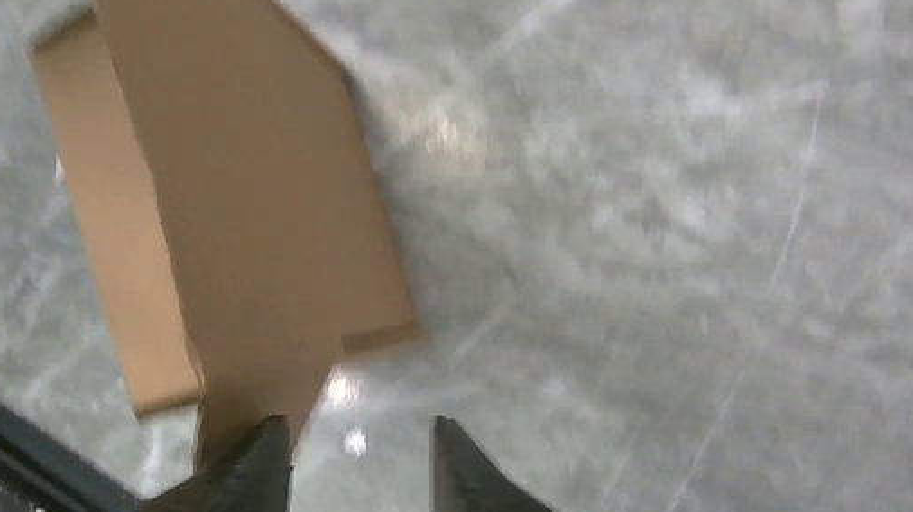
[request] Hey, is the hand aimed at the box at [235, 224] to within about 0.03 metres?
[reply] no
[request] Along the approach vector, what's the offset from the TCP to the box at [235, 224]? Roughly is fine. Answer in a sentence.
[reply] For the fingertips to be even with the box at [235, 224], the arm must advance 1 inch.
